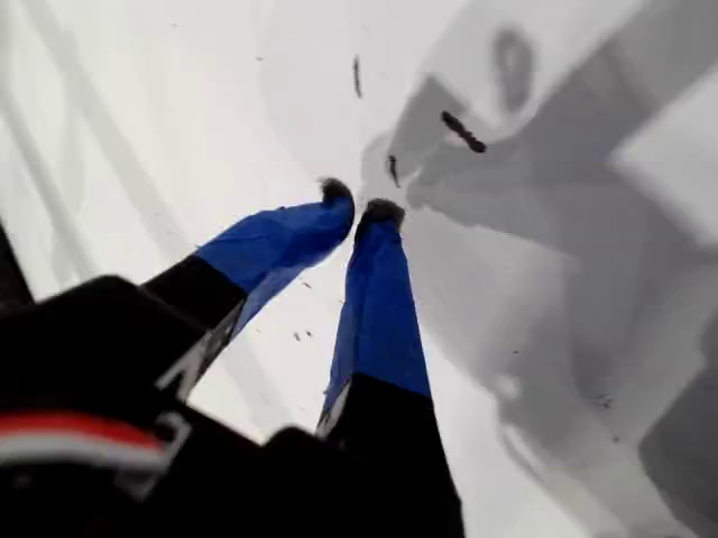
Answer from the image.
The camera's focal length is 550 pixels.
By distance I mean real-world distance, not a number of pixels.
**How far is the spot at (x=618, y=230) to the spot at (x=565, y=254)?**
0.6 in

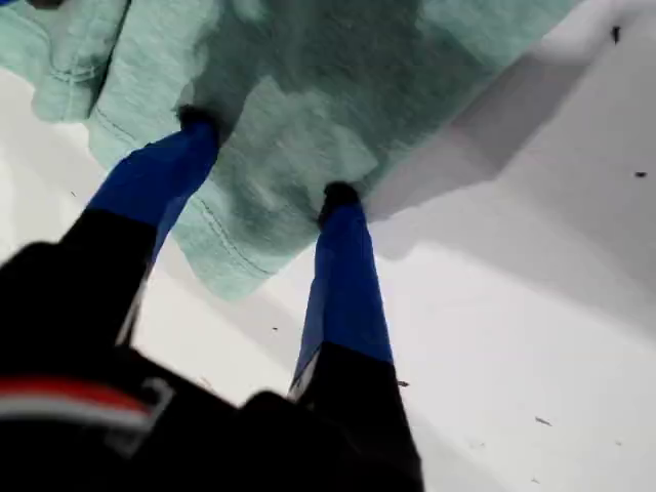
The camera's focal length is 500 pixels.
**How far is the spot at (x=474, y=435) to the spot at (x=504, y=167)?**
4.0 in

